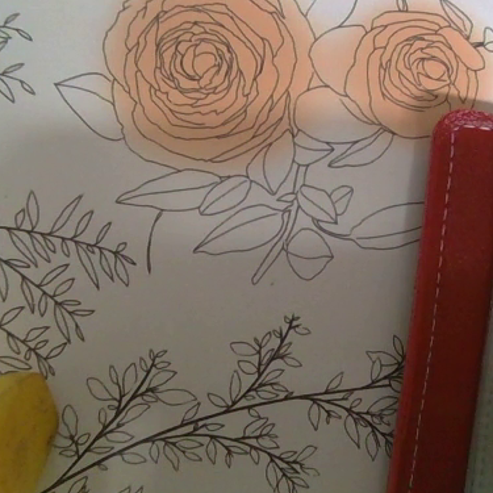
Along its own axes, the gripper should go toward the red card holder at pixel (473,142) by 3.3 cm right and 4.0 cm up.
